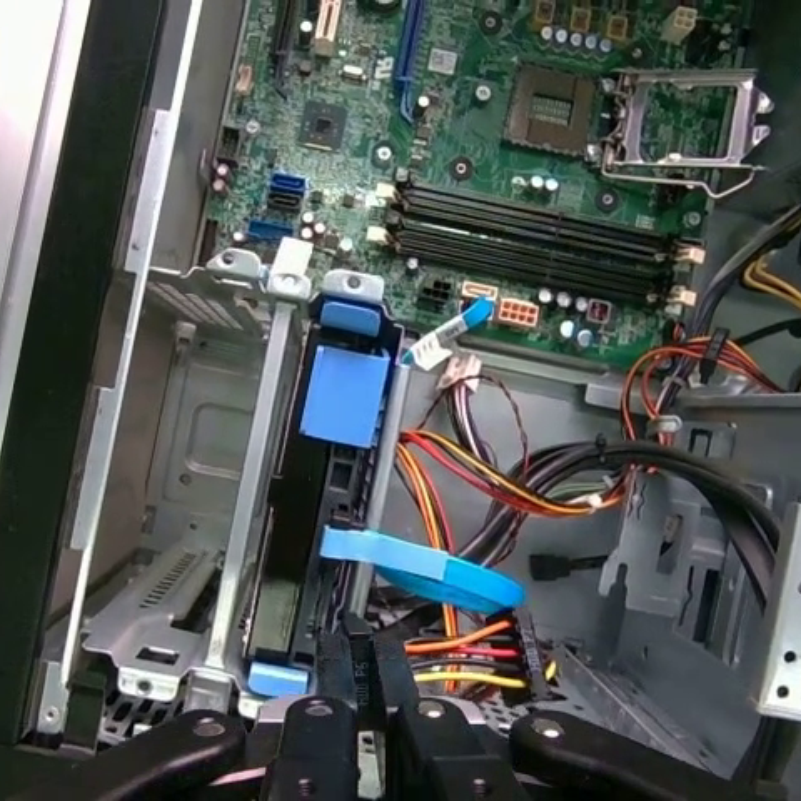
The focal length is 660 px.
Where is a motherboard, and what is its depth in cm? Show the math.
Location: (419, 137)
Edges: (227, 114), (700, 187)
Size in the image = sqrt((700 - 227)^2 + (187 - 114)^2) = 479 px
Physical size ≈ 23.4 cm
Depth = focal length * physical size / size in the image = 660 * 23.4 / 479 = 32.2 cm
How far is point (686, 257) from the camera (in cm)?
30.9
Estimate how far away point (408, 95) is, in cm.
32.4
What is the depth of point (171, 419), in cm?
34.0
